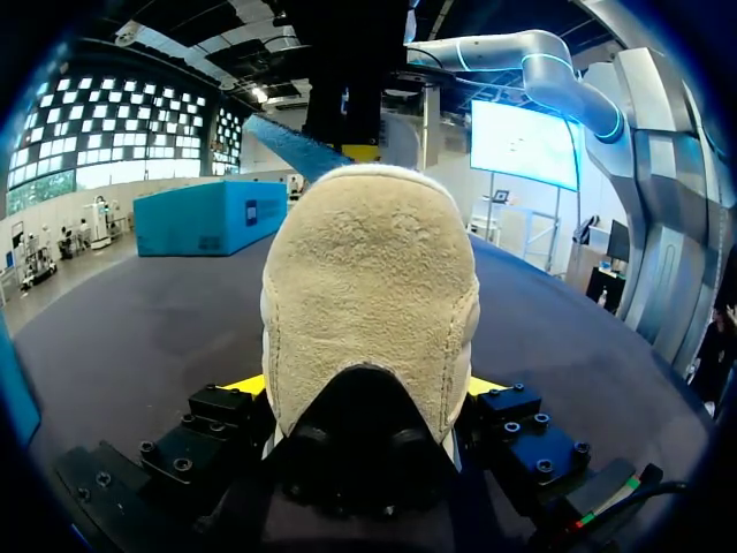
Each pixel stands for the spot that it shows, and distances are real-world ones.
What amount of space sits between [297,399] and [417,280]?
0.047m

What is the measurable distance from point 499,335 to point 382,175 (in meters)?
0.201

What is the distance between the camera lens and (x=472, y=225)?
3915 millimetres

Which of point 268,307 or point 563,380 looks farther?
point 563,380

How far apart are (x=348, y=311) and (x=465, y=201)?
530.7 centimetres

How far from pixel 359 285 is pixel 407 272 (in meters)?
0.013

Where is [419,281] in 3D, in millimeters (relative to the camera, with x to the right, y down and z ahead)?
(14, 0, 63)

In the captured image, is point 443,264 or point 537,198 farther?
point 537,198

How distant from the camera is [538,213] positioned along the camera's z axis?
2.636 m

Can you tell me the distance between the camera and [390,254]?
6.2cm

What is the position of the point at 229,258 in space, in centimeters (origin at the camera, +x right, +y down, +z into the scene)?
(-24.5, -4.2, 38.7)

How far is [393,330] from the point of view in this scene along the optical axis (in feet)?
0.205

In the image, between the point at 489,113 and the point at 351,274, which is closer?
the point at 351,274

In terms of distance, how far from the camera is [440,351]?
0.062m

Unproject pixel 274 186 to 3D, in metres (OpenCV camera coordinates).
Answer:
(-0.247, -0.259, 0.587)

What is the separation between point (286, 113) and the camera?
5.236m

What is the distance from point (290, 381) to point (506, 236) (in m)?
4.082

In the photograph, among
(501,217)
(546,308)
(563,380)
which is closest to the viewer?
(563,380)

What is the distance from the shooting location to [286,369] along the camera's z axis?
0.063 meters

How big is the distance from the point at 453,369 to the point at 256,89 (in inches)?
274.96

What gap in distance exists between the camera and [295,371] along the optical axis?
6.3 centimetres

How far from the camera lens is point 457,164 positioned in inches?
183.92

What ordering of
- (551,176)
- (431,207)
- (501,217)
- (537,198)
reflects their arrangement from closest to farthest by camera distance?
(431,207), (551,176), (537,198), (501,217)
